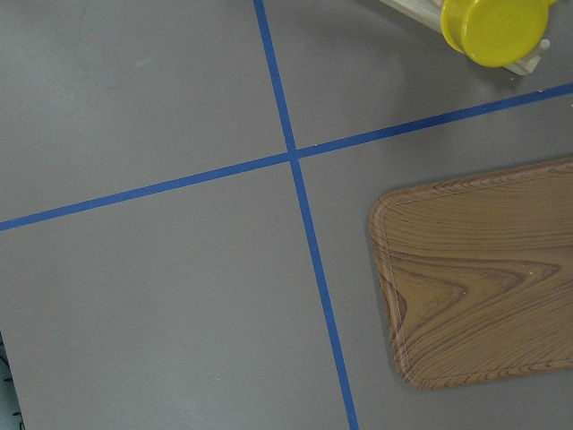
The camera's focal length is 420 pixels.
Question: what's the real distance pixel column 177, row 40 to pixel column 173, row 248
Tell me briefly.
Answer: It's about 23.6cm.

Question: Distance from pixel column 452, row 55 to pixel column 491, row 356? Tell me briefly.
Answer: I get 32.2cm.

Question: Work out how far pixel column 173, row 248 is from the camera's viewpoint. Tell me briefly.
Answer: Roughly 48.4cm.

